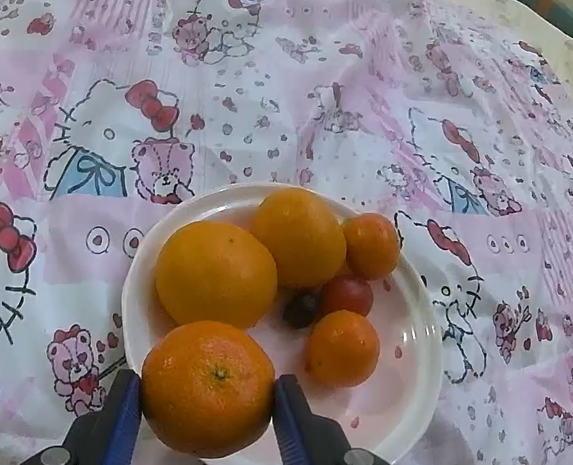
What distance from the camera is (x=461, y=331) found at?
0.27 meters

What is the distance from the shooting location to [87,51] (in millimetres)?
309

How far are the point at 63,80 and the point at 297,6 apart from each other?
289 mm

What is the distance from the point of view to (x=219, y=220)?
25.0 cm

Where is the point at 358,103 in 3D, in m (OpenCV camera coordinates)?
(0.077, -0.131, 0.384)

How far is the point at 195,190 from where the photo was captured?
0.26 m

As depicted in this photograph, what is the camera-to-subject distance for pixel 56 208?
0.21 metres

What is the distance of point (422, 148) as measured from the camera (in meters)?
0.38

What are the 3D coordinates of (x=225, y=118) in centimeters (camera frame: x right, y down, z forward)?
(-4.5, -9.0, 29.8)

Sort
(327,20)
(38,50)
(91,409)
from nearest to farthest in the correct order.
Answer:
(91,409)
(38,50)
(327,20)

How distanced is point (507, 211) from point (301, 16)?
0.31 meters

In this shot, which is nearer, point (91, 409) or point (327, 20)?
point (91, 409)

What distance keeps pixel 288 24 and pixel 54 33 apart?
0.838 feet

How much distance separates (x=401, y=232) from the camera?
11.72 inches

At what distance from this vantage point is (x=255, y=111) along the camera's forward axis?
1.009ft

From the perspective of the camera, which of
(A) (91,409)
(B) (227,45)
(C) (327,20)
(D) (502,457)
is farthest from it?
(C) (327,20)

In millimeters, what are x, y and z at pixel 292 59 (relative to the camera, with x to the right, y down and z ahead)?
(13, -177, 378)

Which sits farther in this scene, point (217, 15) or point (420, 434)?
point (217, 15)

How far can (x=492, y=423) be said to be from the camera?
234mm

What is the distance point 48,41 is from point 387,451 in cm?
41.5

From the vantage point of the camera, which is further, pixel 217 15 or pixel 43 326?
pixel 217 15

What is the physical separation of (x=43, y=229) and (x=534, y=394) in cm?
39.6

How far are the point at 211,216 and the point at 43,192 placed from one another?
0.11 metres
